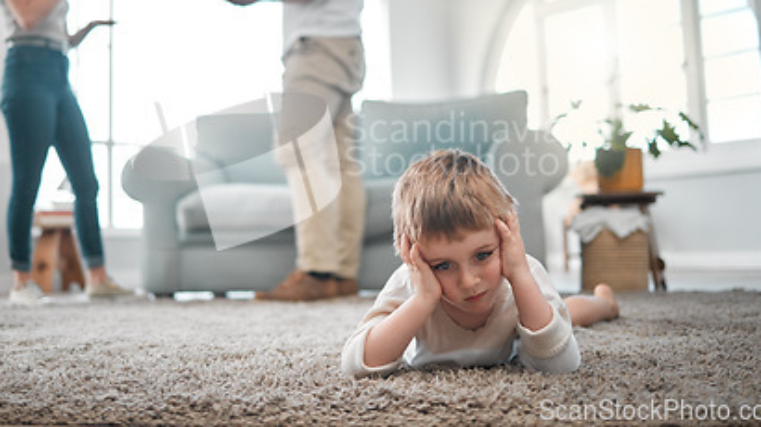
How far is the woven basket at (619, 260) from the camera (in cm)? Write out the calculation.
Edges: (581, 260), (650, 260)
Physical span ≈ 23.7 cm
Span in pixels = 650 - 581 = 69 px
Focal length ≈ 850 px
Depth = focal length × physical span / span in pixels = 850 × 23.7 / 69 = 292.0 cm
